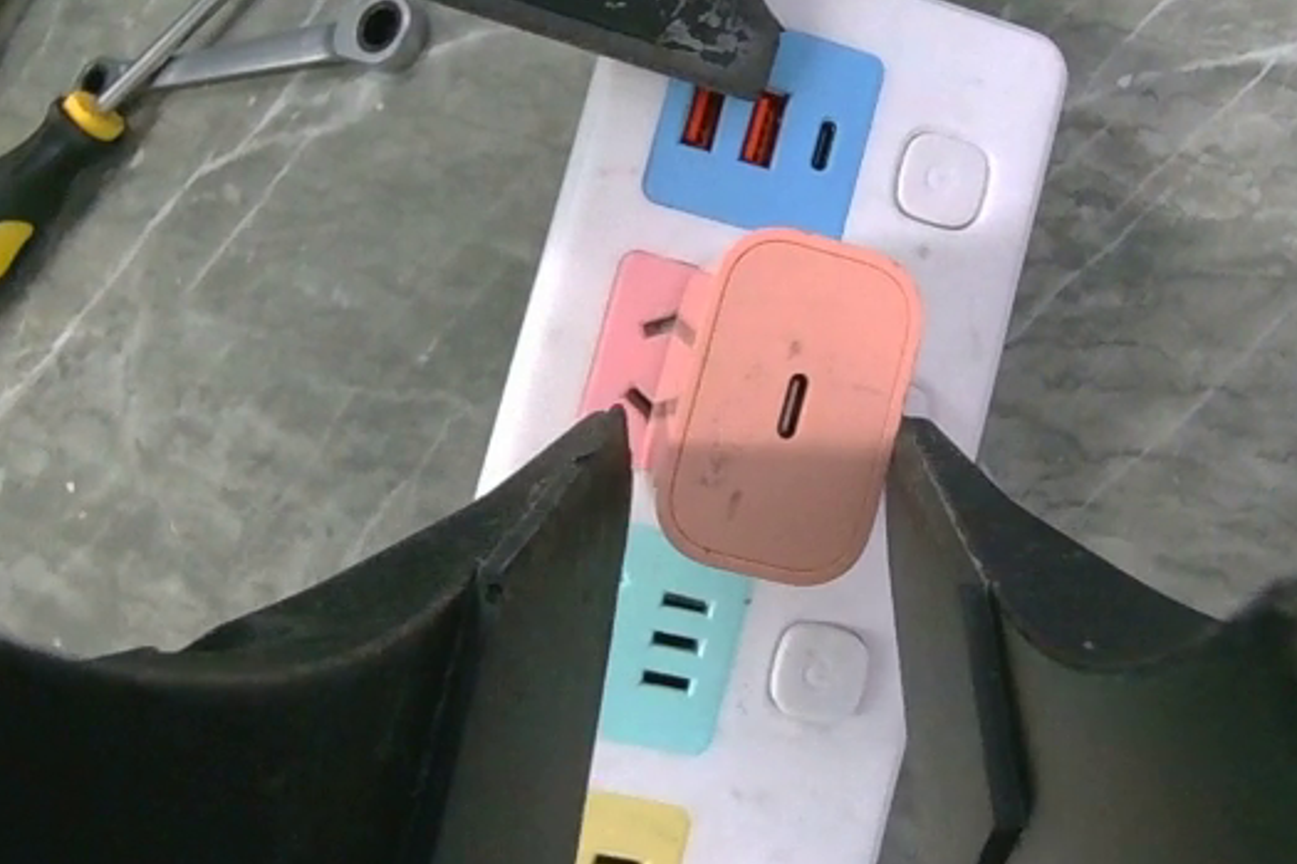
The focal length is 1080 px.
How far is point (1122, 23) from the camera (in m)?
0.224
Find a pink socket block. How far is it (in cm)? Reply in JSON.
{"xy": [654, 278], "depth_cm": 17.2}
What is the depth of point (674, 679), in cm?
17.2
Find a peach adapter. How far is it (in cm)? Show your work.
Location: (793, 347)
Endpoints: (738, 569), (821, 235)
Span in the image = sqrt((821 - 738)^2 + (569 - 235)^2) = 344 px
True span ≈ 4.5 cm
Depth = focal length * true span / span in the image = 1080 * 4.5 / 344 = 14.1 cm
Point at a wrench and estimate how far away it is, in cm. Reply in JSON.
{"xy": [377, 35], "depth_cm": 30.5}
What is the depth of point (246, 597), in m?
0.280
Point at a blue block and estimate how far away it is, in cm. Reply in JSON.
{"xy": [706, 184], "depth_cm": 17.4}
